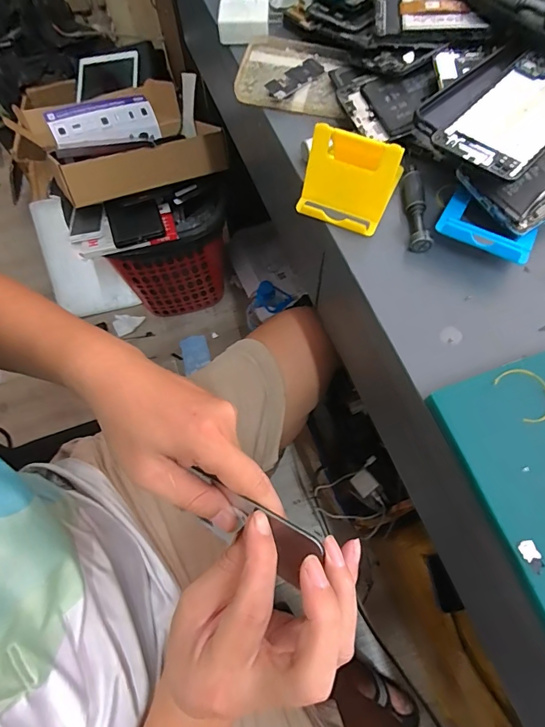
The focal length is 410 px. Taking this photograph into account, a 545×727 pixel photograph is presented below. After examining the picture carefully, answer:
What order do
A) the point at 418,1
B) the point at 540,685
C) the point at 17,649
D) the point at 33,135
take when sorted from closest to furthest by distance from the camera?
the point at 17,649 < the point at 418,1 < the point at 540,685 < the point at 33,135

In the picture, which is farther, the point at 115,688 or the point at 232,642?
the point at 115,688

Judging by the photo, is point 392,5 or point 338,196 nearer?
point 338,196

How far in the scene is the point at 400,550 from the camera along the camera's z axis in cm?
65.4

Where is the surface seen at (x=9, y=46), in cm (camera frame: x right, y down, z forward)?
(-85.1, -102.5, 132.7)

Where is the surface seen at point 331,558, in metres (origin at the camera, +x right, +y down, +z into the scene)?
(0.034, 0.112, 0.237)

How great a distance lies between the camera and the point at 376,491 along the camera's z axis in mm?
761

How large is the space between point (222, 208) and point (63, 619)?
77.5cm

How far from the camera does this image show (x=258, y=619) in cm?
22.0

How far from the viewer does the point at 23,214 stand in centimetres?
122.0

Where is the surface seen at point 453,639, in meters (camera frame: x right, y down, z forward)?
(0.264, 0.403, 0.599)

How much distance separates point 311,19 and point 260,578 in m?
0.514

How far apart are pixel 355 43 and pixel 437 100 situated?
0.115 m

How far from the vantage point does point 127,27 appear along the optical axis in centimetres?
125.2

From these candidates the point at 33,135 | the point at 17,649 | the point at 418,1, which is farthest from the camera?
the point at 33,135

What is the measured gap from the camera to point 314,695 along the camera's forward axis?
0.194m

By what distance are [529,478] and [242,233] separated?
1.003 m

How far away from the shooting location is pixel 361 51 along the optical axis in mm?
390

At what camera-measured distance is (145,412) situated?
26.4 centimetres

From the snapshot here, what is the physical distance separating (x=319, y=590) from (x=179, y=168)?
0.735m

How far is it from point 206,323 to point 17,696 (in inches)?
37.54

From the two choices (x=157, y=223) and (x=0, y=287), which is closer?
(x=0, y=287)

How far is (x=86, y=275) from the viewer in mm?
1133
